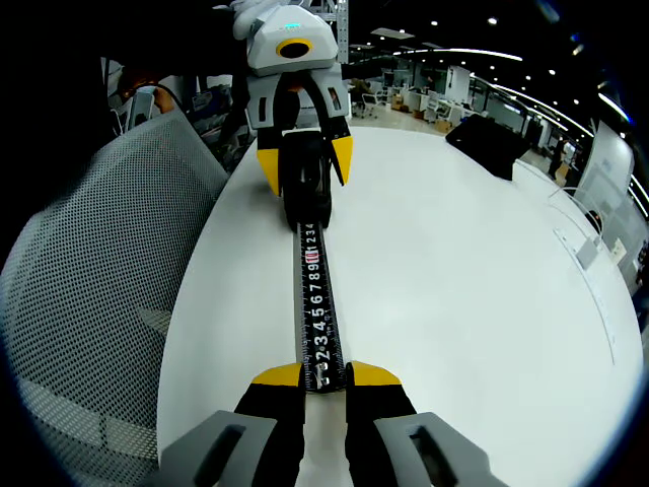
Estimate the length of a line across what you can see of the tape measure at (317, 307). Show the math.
Physical size ≈ 2.3 cm
Endpoints: (301, 309), (334, 305)
Size in the image = √((334 - 301)² + (309 - 305)²) = 33 px
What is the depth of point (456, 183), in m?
0.290
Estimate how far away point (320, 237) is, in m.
0.193
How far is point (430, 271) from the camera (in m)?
0.178
